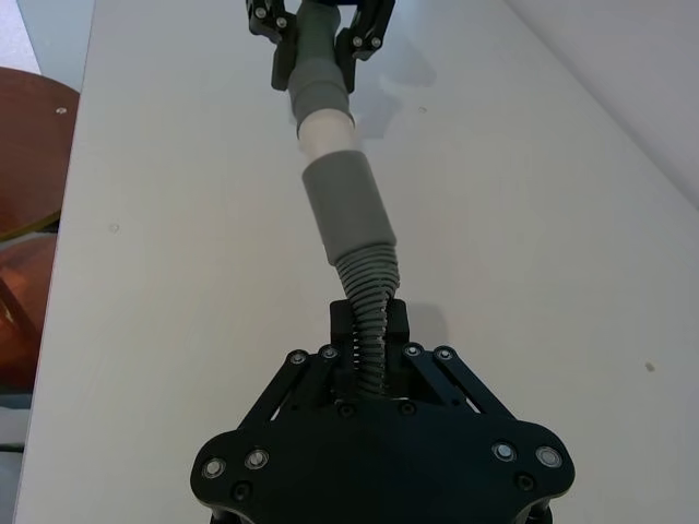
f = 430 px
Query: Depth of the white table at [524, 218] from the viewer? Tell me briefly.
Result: In this image, the depth of the white table at [524, 218] is roughly 33.2 cm.
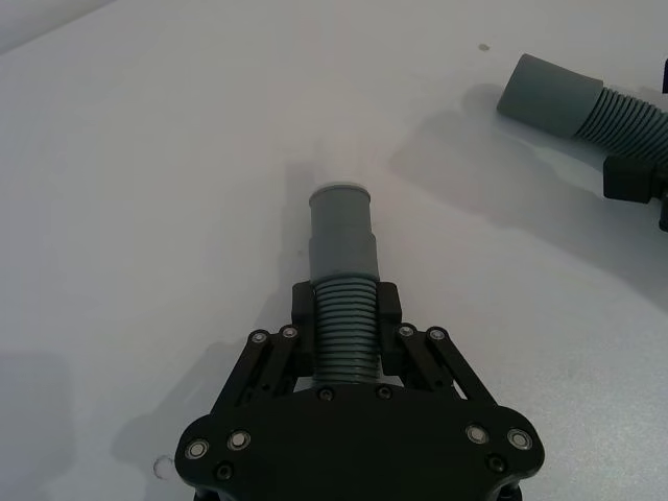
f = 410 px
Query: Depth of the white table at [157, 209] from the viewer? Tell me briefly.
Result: In this image, the depth of the white table at [157, 209] is roughly 18.7 cm.
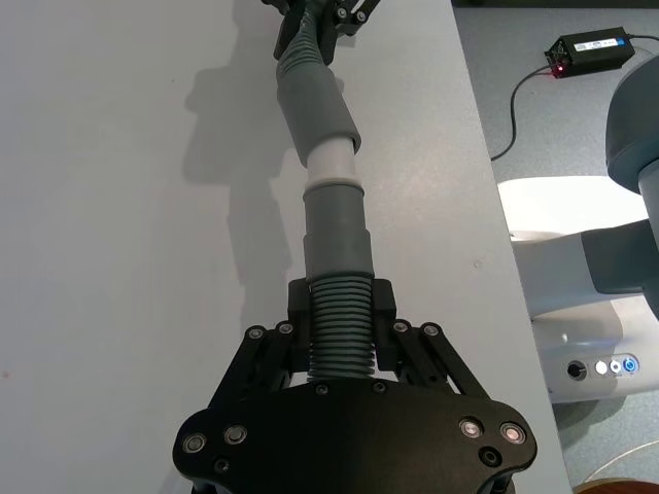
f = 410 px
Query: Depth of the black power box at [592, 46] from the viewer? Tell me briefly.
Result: In this image, the depth of the black power box at [592, 46] is roughly 119.7 cm.
